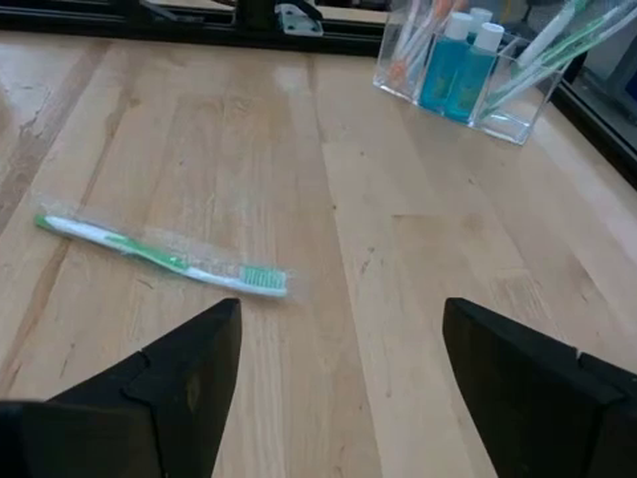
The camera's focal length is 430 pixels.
The toothbrush @ <262, 280>: left or right of the hand?
Answer:
Left
how far till the fingertips are even with the toothbrush @ <262, 280>
(in cm)
Answer:
15.3 centimetres
